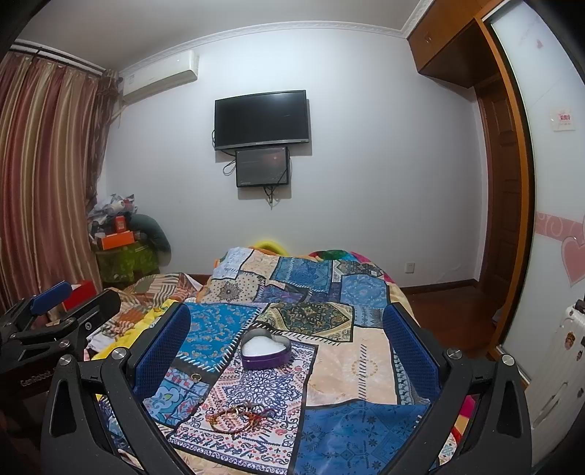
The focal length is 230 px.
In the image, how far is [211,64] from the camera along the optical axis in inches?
57.65

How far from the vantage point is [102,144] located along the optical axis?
156.0cm

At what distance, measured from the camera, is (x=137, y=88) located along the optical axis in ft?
4.654

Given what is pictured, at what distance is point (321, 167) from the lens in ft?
5.279

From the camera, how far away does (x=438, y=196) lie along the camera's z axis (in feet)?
5.120

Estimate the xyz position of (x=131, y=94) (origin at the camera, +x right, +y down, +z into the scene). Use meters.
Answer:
(-1.508, -1.446, 1.457)

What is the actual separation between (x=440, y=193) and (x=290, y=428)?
77.67 inches

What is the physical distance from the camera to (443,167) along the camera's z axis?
1.499m

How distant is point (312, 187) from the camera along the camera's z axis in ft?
5.405

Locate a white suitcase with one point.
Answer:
(559,365)

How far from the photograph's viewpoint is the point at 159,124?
161.5 centimetres

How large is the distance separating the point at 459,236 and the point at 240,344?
2.073 meters

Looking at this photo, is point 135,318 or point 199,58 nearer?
point 135,318

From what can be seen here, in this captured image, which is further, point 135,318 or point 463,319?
point 463,319

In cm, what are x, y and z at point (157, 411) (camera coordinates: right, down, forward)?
(-20.2, 26.9, 23.8)

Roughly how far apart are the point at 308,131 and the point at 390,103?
0.761 metres

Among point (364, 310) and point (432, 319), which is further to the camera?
point (432, 319)

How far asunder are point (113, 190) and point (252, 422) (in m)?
2.422
